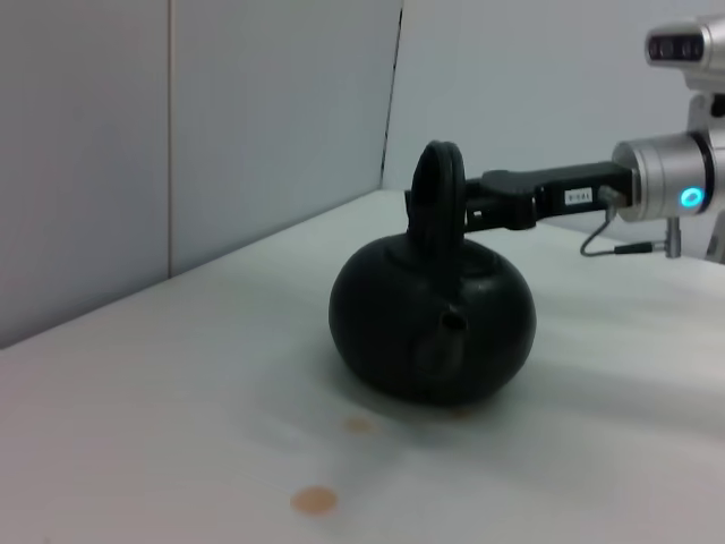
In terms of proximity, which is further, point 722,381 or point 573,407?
point 722,381

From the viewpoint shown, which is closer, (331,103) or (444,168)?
(444,168)

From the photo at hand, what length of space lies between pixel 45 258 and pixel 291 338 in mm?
172

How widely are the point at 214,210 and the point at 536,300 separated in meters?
0.29

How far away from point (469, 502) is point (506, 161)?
561 millimetres

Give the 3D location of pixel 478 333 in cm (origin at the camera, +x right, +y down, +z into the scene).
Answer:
(6.9, 3.3, 38.5)

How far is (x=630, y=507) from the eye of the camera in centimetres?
36.0

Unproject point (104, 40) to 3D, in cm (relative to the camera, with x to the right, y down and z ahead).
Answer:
(-16.2, -15.3, 45.3)

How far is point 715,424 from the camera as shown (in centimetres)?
44.4

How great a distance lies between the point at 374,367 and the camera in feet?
1.33

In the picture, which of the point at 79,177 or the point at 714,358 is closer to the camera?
the point at 79,177

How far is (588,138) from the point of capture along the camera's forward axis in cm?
78.7

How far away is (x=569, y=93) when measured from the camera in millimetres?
780

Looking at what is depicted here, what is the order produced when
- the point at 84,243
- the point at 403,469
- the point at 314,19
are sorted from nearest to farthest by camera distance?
the point at 403,469, the point at 84,243, the point at 314,19

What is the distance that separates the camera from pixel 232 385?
1.409 ft

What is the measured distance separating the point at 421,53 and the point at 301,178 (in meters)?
0.24

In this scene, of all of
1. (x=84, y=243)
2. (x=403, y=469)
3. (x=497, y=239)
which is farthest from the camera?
(x=497, y=239)

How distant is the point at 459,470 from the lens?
374 mm

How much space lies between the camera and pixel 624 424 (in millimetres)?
434

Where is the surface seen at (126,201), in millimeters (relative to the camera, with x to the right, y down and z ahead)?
(-168, -54, 510)

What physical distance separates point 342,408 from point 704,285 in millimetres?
447

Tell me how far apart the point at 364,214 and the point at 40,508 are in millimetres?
535

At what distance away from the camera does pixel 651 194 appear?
44.1cm
